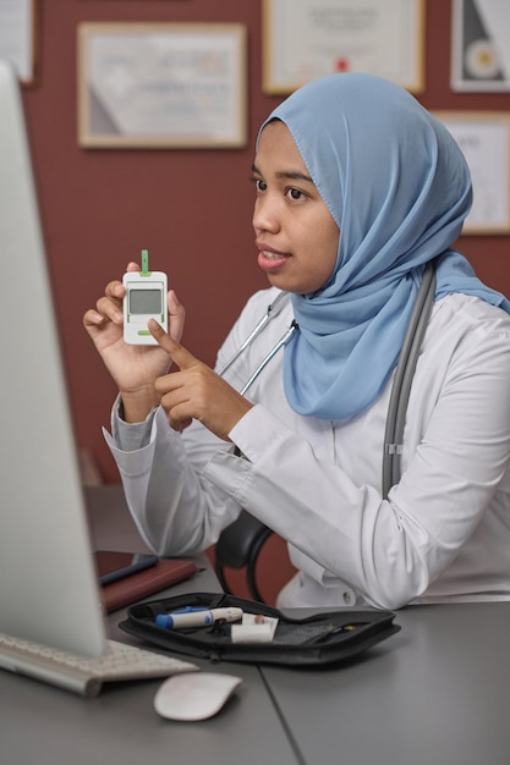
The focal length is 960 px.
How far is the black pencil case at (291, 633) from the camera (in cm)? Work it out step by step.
Endpoints: (127, 612), (387, 639)
Real span ≈ 25.5 cm
Apparent span = √((387 - 127)² + (639 - 612)²) = 261 px
Depth = focal length × real span / apparent span = 960 × 25.5 / 261 = 93.8 cm
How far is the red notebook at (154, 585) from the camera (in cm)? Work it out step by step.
Endpoints: (102, 603), (194, 561)
Real span ≈ 12.5 cm
Apparent span = √((194 - 102)² + (603 - 561)²) = 101 px
Depth = focal length × real span / apparent span = 960 × 12.5 / 101 = 118.8 cm
